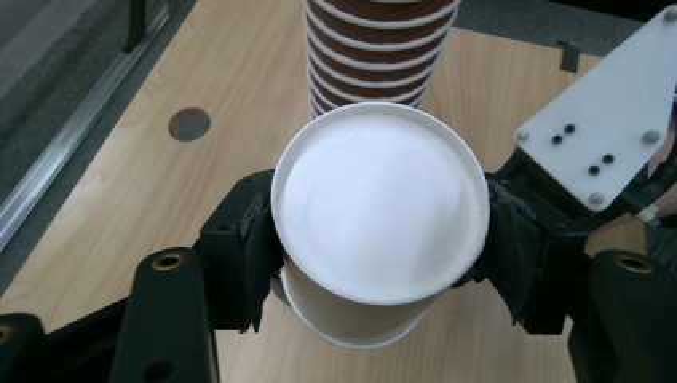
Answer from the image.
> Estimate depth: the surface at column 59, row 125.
119.7 cm
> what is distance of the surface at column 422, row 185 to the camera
9.3 cm
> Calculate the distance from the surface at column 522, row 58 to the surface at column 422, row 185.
46.3 cm
